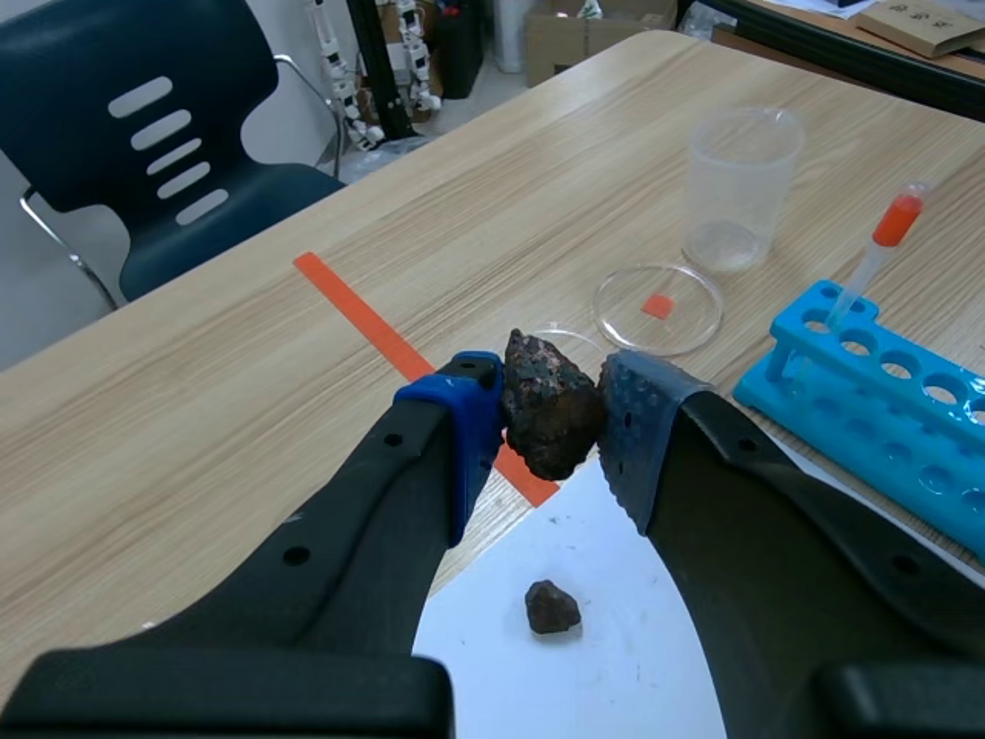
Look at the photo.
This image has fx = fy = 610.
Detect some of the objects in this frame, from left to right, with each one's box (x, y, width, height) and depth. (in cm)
- dark blue chair: [0, 0, 342, 308], 95.9 cm
- cardboard box: [357, 0, 86, 123], 195.1 cm
- white paper sheet: [414, 460, 311, 279], 29.4 cm
- clear petri dish: [531, 322, 75, 60], 42.5 cm
- clear petri dish: [593, 265, 130, 91], 44.3 cm
- clear plastic cup: [683, 108, 122, 163], 39.6 cm
- blue test tube rack: [734, 280, 251, 282], 34.8 cm

